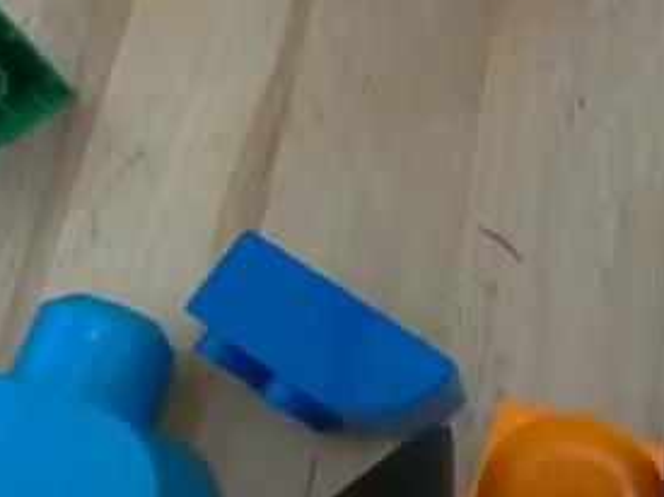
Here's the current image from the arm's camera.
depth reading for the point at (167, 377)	167 mm.
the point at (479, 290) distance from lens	171 mm.
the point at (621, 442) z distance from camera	103 mm.
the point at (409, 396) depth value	134 mm.
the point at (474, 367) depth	165 mm.
